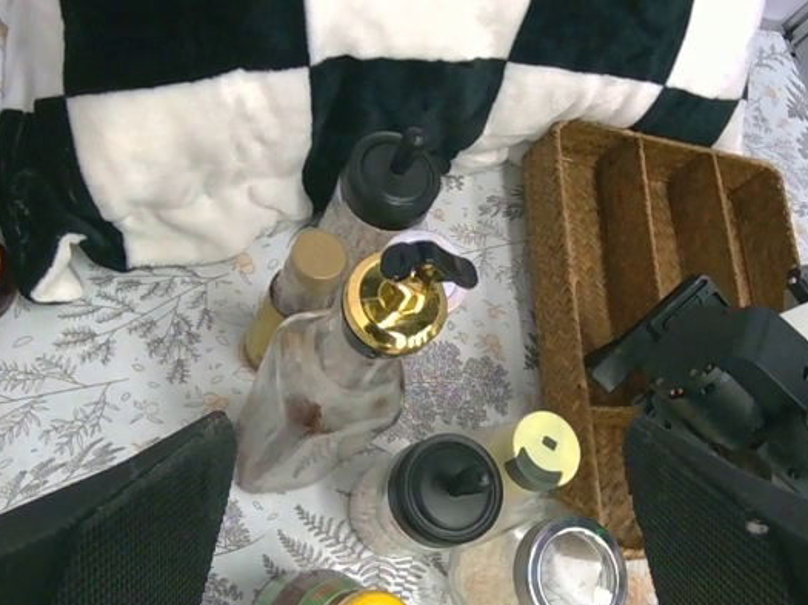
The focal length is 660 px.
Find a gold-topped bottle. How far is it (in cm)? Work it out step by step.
Position in the image: (320, 405)
Edges: (278, 330), (400, 401)
Apparent size = sqrt((400 - 278)^2 + (401 - 330)^2) = 141 px
Real size: about 6.0 cm
Distance from the camera = focal length * real size / apparent size = 660 * 6.0 / 141 = 28.1 cm
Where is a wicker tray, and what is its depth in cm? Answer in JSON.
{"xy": [625, 247], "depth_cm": 56.8}
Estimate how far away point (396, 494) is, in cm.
36.1
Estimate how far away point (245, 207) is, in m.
0.466
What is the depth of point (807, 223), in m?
0.744
